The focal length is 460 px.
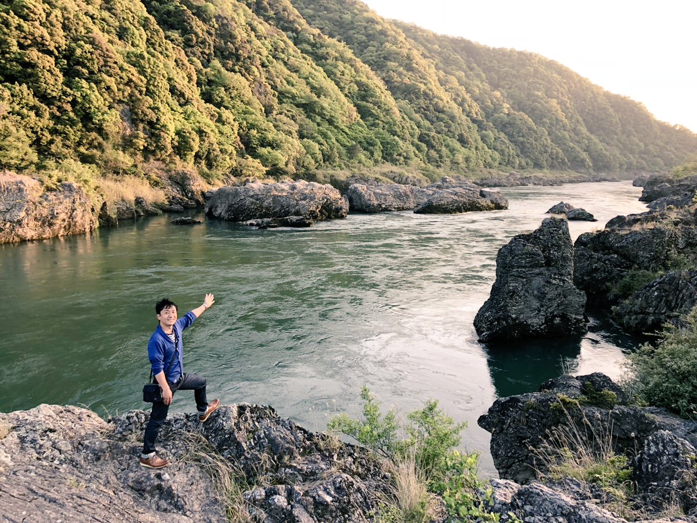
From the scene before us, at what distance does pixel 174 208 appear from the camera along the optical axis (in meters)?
35.1

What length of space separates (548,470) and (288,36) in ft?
276

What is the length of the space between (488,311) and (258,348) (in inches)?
217

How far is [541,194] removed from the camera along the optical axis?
5514 centimetres

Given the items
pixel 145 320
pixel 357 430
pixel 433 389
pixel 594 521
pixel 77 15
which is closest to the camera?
pixel 594 521

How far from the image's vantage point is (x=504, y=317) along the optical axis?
10693 millimetres

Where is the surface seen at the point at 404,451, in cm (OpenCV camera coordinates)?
(63, 212, 515)

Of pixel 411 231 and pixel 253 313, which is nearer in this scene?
pixel 253 313

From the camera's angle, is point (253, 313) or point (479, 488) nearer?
point (479, 488)

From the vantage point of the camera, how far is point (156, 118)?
39.9 meters

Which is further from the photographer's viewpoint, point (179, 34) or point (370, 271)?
point (179, 34)

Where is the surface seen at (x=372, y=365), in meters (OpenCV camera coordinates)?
(0.50, 2.16, 9.58)

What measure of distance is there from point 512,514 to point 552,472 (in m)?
1.55

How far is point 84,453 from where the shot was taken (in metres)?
4.39

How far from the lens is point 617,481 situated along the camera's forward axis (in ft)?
13.9

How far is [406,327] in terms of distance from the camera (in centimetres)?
1186

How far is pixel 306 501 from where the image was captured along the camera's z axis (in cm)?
404

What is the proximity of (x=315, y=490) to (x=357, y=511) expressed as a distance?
0.41 m

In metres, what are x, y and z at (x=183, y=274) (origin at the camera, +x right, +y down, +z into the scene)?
(-5.94, 0.48, 16.64)

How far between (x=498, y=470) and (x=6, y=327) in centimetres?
1160

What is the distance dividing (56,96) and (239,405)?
121 feet

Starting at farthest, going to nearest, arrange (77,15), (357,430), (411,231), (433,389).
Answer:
(77,15) > (411,231) > (433,389) > (357,430)

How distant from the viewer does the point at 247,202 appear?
1210 inches
